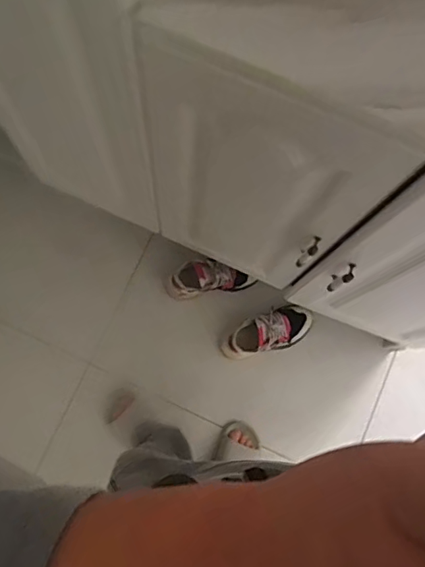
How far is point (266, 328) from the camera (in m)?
1.351
